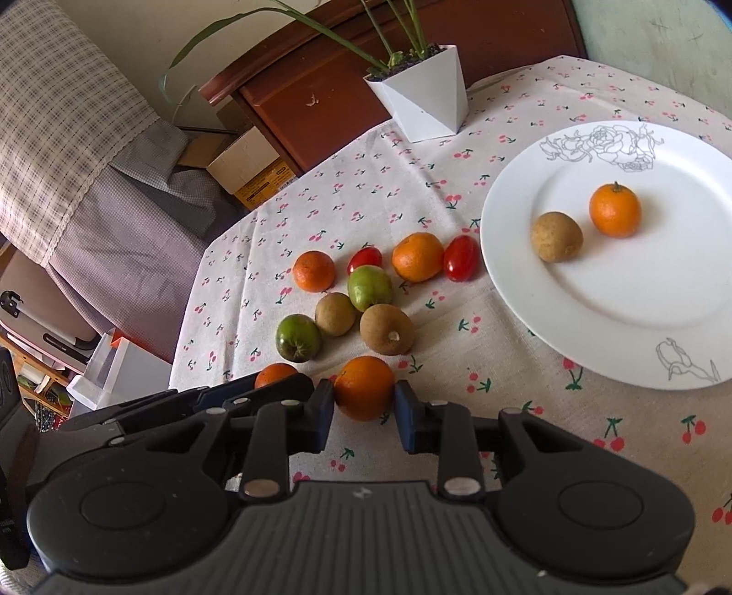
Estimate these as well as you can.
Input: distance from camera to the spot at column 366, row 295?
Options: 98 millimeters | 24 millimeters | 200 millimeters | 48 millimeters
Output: 200 millimeters
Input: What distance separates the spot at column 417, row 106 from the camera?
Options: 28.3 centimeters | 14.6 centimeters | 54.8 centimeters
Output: 28.3 centimeters
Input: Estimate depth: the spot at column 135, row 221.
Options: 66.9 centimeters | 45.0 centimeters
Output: 45.0 centimeters
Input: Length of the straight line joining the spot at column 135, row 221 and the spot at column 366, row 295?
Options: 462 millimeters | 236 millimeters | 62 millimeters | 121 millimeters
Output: 462 millimeters
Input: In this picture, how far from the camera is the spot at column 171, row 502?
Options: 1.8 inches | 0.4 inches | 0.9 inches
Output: 1.8 inches
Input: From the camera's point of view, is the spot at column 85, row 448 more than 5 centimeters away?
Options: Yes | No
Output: Yes
